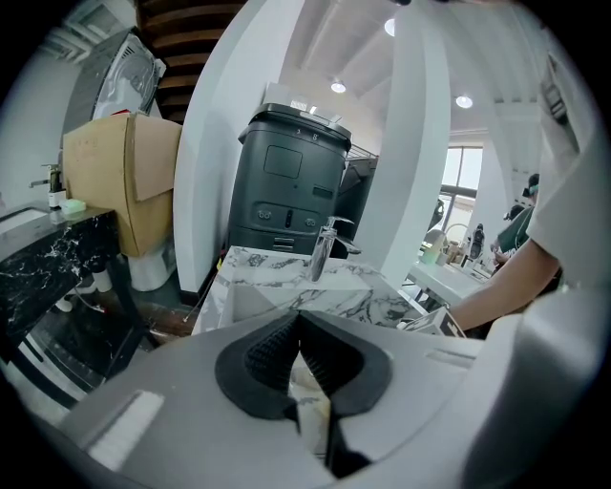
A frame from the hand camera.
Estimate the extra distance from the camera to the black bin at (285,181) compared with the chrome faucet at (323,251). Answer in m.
0.279

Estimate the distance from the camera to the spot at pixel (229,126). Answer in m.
0.637

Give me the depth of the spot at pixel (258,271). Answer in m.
0.357

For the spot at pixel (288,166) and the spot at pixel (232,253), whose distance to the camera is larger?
spot at pixel (288,166)

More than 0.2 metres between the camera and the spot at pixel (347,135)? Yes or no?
yes

